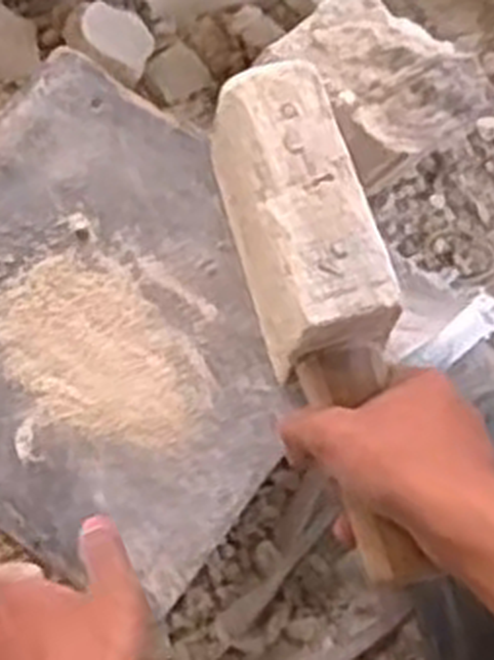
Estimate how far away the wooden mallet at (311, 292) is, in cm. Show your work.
Opposite edges: (258, 64), (410, 583)
True span ≈ 26.5 cm
Span in pixels = √((410 − 258)² + (583 − 64)²) = 541 px
Focal length ≈ 1210 px
Depth = focal length × true span ÷ span in pixels = 1210 × 26.5 ÷ 541 = 59.3 cm
